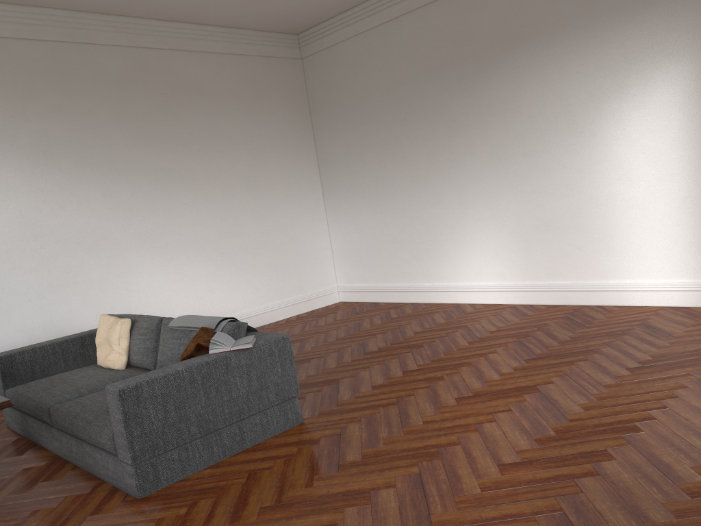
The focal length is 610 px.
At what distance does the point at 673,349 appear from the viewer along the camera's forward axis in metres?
4.61

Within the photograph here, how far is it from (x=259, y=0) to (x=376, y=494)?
617 cm

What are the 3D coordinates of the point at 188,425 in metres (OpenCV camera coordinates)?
(-0.97, 0.90, 3.65)

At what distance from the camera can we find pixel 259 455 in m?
3.79

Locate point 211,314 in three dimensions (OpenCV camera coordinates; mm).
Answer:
(-1790, 485, 7799)

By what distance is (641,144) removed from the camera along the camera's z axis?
586cm

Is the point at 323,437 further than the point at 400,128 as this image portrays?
No

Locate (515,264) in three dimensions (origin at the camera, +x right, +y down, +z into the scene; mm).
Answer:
(1920, -143, 7079)

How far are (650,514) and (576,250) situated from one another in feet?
14.3

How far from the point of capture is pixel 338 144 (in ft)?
28.7

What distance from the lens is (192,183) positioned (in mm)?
7643

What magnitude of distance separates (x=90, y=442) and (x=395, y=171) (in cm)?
539

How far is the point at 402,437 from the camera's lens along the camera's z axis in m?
3.73

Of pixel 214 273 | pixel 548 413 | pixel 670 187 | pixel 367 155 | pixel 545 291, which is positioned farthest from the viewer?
pixel 367 155

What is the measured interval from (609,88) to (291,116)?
444 centimetres

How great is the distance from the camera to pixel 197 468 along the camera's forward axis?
3.69m

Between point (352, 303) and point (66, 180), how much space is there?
13.8ft

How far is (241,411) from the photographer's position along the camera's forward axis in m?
3.92

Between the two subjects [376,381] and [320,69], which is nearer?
[376,381]

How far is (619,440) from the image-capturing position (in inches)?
128

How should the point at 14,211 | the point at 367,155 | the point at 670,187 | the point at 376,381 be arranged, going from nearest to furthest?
the point at 376,381 < the point at 670,187 < the point at 14,211 < the point at 367,155

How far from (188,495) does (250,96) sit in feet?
20.2

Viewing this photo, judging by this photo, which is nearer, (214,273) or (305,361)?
(305,361)
